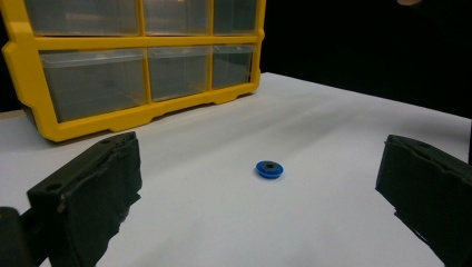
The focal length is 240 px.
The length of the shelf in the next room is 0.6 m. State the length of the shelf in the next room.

The shelf in the next room is 0.6 m long.

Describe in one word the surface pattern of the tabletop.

Plain

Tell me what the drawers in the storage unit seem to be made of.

The drawers seem to be made of clear plastic.

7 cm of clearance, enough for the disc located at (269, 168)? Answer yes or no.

Yes.

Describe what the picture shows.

A small round blue object with a dark center lies on a white surface between two black gripper fingers, with a yellow-framed drawer unit behind it.

